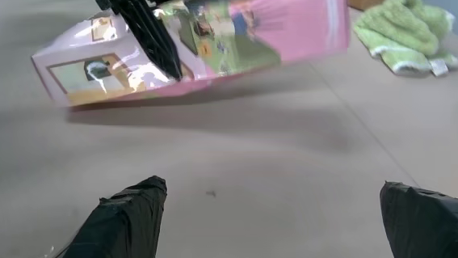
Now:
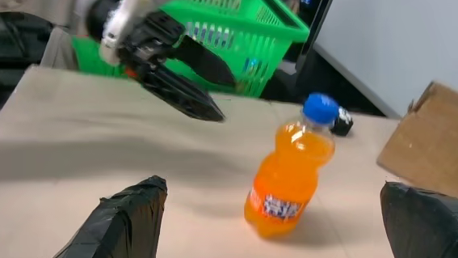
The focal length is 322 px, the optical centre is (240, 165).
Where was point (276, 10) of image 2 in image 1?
out of view
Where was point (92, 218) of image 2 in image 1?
on the gripper
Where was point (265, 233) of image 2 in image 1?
hidden
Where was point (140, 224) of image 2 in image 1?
on the gripper
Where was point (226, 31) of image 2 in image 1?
out of view
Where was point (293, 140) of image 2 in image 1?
out of view
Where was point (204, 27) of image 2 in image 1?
out of view
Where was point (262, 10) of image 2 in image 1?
out of view
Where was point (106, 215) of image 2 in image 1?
on the gripper
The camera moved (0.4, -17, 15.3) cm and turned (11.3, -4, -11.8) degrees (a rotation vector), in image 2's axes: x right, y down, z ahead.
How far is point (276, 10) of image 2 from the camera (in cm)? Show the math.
Same point in image 1: out of view, so can't triangulate
Depth by eye ~ 63.5 cm
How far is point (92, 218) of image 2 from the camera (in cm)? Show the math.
Same point in image 1: it moves with the camera, so can't triangulate
Depth by eye ~ 7.0 cm
